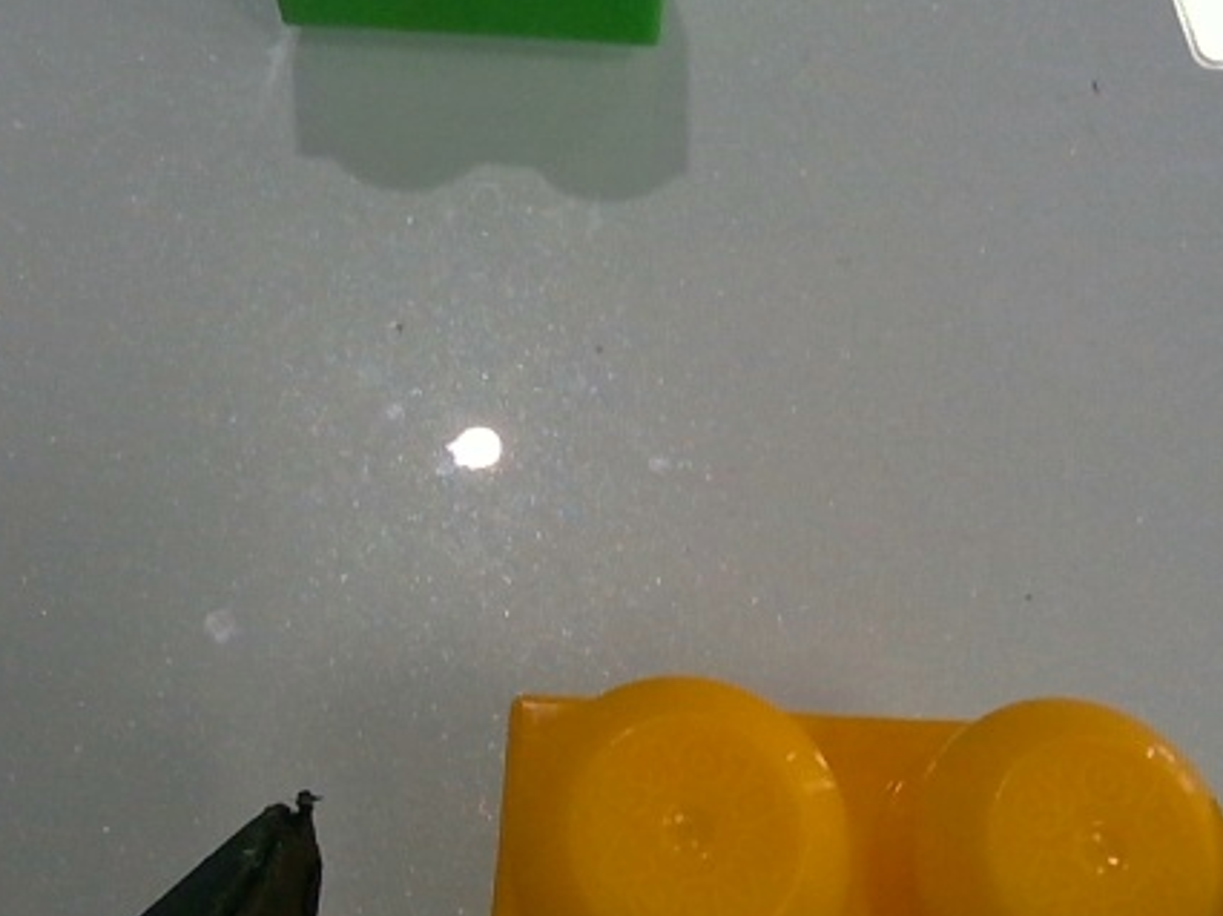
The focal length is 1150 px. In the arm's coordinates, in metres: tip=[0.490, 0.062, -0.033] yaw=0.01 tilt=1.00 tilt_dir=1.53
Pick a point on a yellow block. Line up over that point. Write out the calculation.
Yellow block: pixel (848, 905)
Where the gripper would land: (750, 788)
Gap right in the picture ≈ 0.007 m
Gap up in the picture ≈ -0.010 m
Picture right, in the arm's axes = (cos(yaw), sin(yaw)) = (cos(0.01), sin(0.01)) = (1.000, 0.010)
Picture up, in the arm's axes = (-sin(yaw), cos(yaw)) = (-0.010, 1.000)
Move = gap right · picture right + gap up · picture up = 0.007 · (1.000, 0.010) + (-0.010) · (-0.010, 1.000) = (0.007, -0.010) m
Goal = tip + move = (0.490, 0.062) + (0.007, -0.010) = (0.497, 0.052) m
Distance to move = √(0.007² + (-0.010)²) = 0.012 m
Lined up before moving (within 0.02 m)? 0.012 < 0.02, so yes
